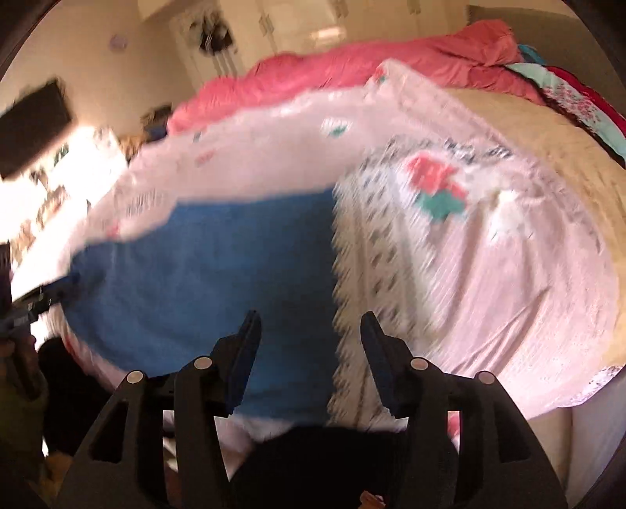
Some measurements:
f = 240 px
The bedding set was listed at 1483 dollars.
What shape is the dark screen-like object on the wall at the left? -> Roughly rectangular
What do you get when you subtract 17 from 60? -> Subtracting 17 from 60 gives 43.
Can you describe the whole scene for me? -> A black two-fingered gripper reaches toward a bed spread with pale pink fabric that has a blue section, a lacy strip and a red flower. A brighter pink cloth is bunched up behind it, with pale cabinets in the background. Another dark gripper-like device is partly visible at the left edge.
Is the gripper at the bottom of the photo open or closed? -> The gripper is open, with a clear gap between its two fingers.
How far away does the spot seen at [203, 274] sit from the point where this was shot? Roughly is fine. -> 8 inches
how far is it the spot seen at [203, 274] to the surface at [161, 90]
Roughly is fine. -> 125 inches
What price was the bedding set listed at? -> The bedding set was listed at 1483 dollars.
